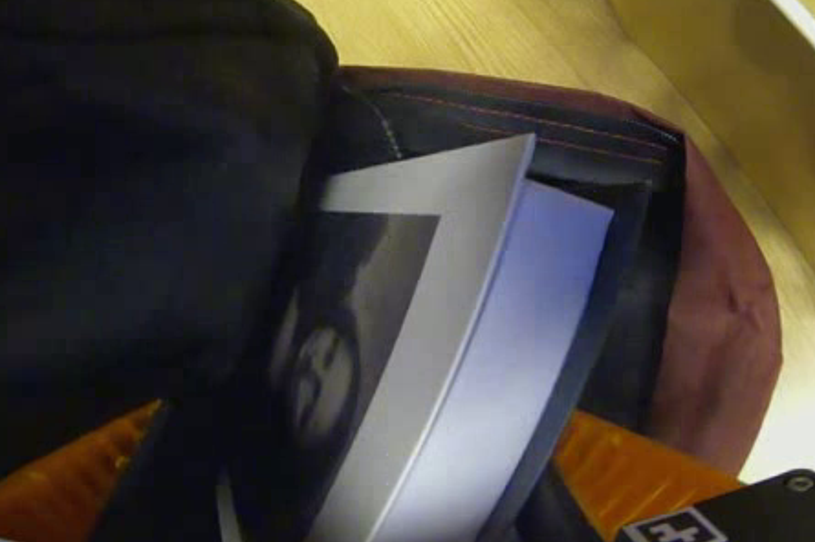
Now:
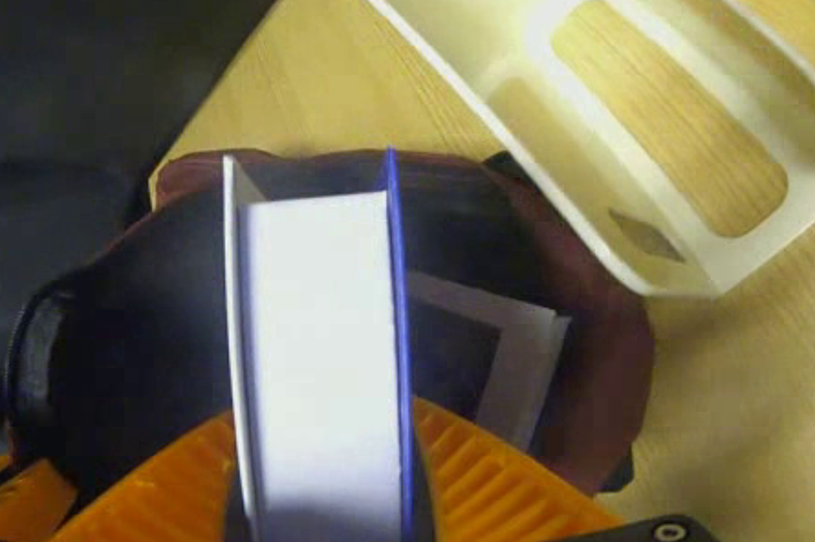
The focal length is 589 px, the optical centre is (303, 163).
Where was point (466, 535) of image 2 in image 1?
on the gripper
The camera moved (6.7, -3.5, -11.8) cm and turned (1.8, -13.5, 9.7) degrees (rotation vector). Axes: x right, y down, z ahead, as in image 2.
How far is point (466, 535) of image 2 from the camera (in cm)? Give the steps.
In image 1: it moves with the camera, so can't triangulate
Estimated depth ~ 7.6 cm
